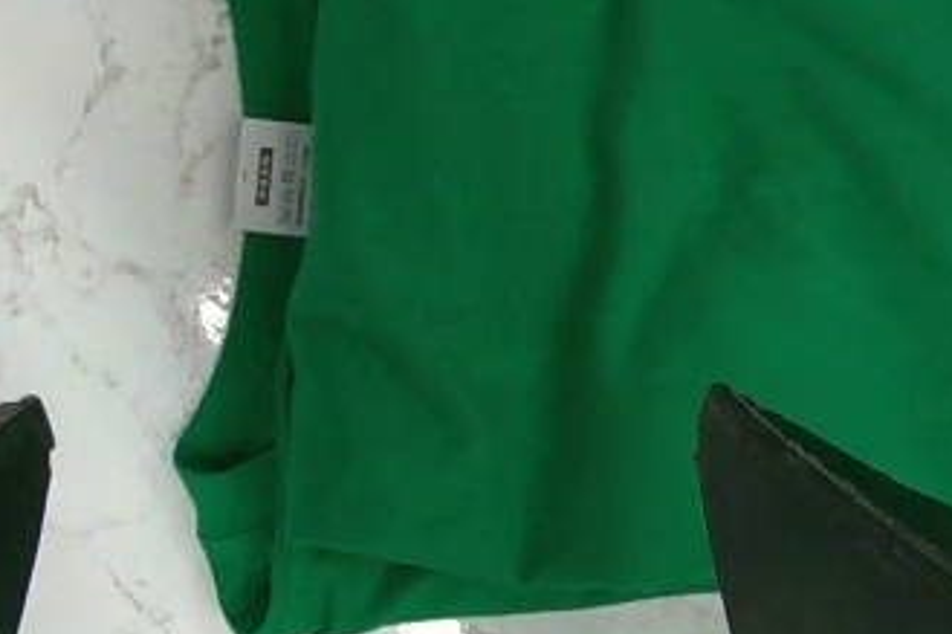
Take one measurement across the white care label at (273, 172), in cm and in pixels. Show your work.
Real size ≈ 3.0 cm
Endpoints: (270, 232), (277, 122)
Size in the image = √((277 − 270)² + (232 − 122)²) = 110 px
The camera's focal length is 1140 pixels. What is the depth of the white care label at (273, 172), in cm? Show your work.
Depth = focal length × real size ÷ size in the image = 1140 × 3.0 ÷ 110 = 31.1 cm
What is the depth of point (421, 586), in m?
0.306
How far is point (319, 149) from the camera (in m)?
0.285
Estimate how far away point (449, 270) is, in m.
0.288
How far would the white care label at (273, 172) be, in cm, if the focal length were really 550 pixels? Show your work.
Depth = focal length × real size ÷ size in the image = 550 × 3.0 ÷ 110 = 15.0 cm
